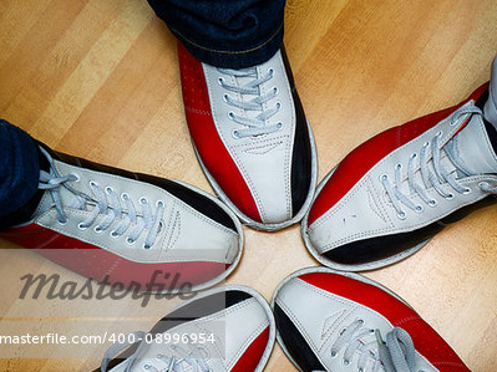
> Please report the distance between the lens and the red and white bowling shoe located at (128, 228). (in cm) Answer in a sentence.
From the lens, the red and white bowling shoe located at (128, 228) is about 69.6 centimetres away.
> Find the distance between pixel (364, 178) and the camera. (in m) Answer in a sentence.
The depth of pixel (364, 178) is 0.707 metres.
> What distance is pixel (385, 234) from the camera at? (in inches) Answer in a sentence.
Relative to the camera, pixel (385, 234) sits at a depth of 27.6 inches.
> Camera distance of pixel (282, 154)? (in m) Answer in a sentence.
Seen from the camera, pixel (282, 154) lies at a depth of 0.699 metres.
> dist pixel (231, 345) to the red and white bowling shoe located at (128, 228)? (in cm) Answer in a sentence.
Taking depth into account, pixel (231, 345) and the red and white bowling shoe located at (128, 228) are 16.1 centimetres apart.
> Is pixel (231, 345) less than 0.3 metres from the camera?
no
